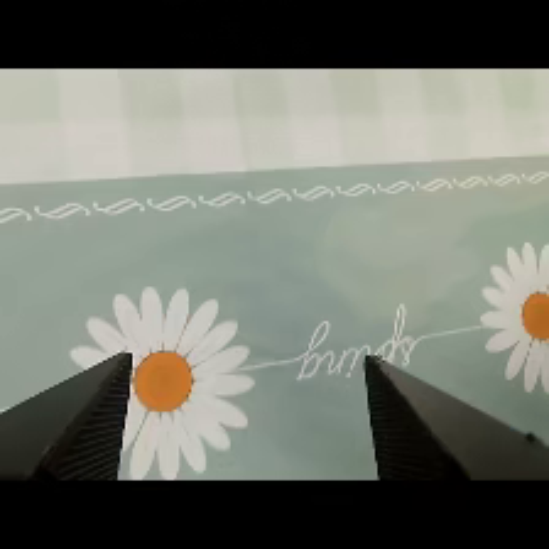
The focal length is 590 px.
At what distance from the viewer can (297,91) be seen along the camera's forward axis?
42.8cm

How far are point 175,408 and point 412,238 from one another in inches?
8.60

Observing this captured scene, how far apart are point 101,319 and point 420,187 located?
0.851 feet

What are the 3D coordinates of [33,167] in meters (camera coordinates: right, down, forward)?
(-0.137, -0.071, 0.362)

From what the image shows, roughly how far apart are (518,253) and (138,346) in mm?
316

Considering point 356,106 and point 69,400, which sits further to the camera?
point 356,106

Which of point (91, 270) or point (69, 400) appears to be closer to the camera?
point (69, 400)

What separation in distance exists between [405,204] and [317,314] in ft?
0.375

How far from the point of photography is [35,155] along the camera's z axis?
36.3 centimetres

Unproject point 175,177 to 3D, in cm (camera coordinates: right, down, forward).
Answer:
(-5.4, -7.1, 39.1)

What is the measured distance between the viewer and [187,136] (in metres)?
0.397

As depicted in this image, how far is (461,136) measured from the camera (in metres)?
0.474

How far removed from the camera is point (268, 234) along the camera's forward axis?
1.342 feet

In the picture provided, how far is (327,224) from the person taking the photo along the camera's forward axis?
42.6 cm

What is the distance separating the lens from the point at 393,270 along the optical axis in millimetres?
440

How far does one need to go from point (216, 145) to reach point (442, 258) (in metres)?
0.194

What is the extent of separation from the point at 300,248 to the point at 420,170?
123mm

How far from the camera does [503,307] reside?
0.472 m

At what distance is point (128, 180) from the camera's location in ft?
1.248

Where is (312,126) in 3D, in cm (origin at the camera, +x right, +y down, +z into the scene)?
(4.1, -11.5, 42.9)
